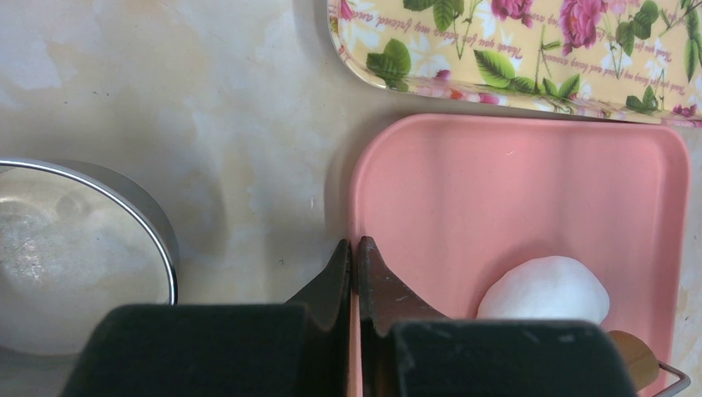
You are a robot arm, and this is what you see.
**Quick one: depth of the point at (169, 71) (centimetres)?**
12.3 centimeters.

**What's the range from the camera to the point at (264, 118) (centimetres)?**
13.6 centimeters.

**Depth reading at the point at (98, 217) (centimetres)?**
12.1 centimeters.

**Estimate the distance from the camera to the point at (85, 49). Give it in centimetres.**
11.4 centimeters.

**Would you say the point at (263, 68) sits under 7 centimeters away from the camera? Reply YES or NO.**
NO.

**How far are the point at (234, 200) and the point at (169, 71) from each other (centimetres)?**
4.9 centimeters.

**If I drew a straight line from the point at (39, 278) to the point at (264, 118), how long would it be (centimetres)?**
9.0 centimeters.

